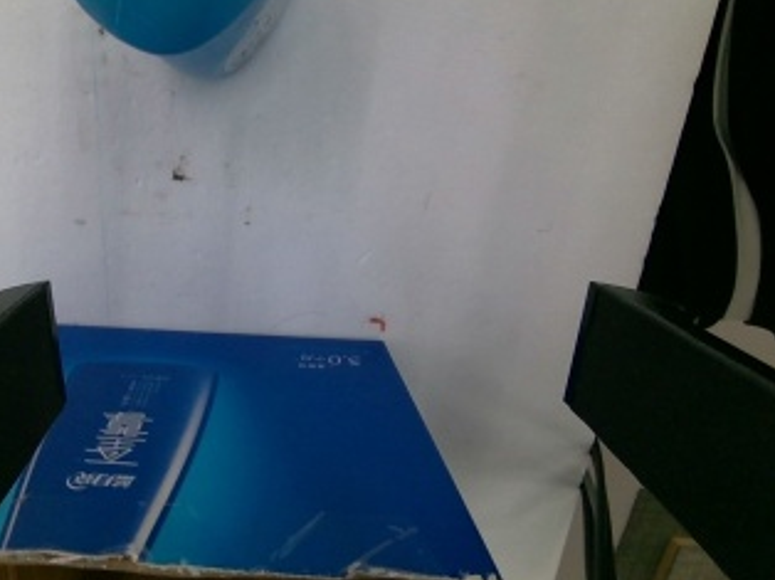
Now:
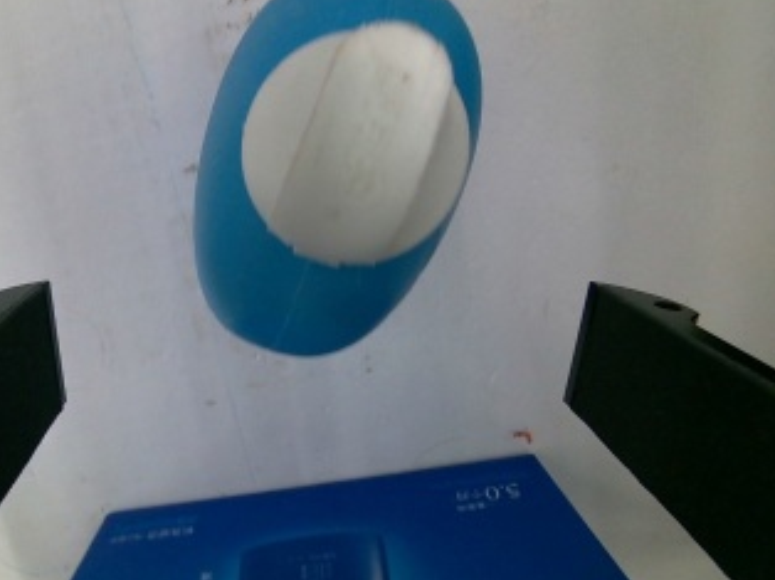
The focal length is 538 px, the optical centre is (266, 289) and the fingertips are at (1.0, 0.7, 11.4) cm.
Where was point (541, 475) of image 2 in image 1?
[385, 358]
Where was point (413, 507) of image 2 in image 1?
[257, 358]
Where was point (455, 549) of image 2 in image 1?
[284, 390]
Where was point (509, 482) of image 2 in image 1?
[353, 354]
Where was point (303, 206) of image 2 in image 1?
out of view
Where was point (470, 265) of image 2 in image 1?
[367, 138]
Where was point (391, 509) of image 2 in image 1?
[236, 357]
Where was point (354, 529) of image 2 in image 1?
[195, 364]
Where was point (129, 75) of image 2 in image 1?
out of view
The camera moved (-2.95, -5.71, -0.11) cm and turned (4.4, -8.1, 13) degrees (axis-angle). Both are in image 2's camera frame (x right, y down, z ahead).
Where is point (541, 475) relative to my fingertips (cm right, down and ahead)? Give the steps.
Match in image 1: (385, 358)
Lens distortion: small
With the camera's turn undone = (385, 358) rotated by (-4.4, 8.1, -13) degrees = (487, 365)
Parallax in y = 365 - 475 = -110 px
Pixels from centre = 365 - 289 = 76 px
Depth = (focal length * move down - pixels from centre * move ahead) / parallax = (538 * (-5.71) - 76 * (-0.11)) / (-110) = (-3071.98 - (-8.36)) / (-110) = -3063.62 / (-110) = 27.9 cm
Right of the camera = (x - centre x) * depth / focal length = (541 - 266) * 27.9 / 538 = 14.3 cm
Down from the camera = (y - centre y) * depth / focal length = (475 - 289) * 27.9 / 538 = 9.6 cm
From the fingertips = (right, down, depth) - fingertips = (14.3, 9.6, 27.9) - (1.0, 0.7, 11.4) = (13.3, 8.9, 16.5) cm
Between the fingers? no
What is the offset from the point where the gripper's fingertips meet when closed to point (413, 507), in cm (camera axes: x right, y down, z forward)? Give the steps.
Match in image 1: (257, 358)
Lens distortion: small
With the camera's turn undone = (257, 358) rotated by (-4.4, 8.1, -13) degrees = (354, 393)
Parallax in y = 393 - 507 = -114 px
Pixels from centre = 393 - 289 = 104 px
Depth = (focal length * move down - pixels from centre * move ahead) / parallax = (538 * (-5.71) - 104 * (-0.11)) / (-114) = (-3071.98 - (-11.44)) / (-114) = -3060.54 / (-114) = 26.8 cm
Right of the camera = (x - centre x) * depth / focal length = (413 - 266) * 26.8 / 538 = 7.3 cm
Down from the camera = (y - centre y) * depth / focal length = (507 - 289) * 26.8 / 538 = 10.9 cm
From the fingertips = (right, down, depth) - fingertips = (7.3, 10.9, 26.8) - (1.0, 0.7, 11.4) = (6.3, 10.2, 15.4) cm
Between the fingers? no
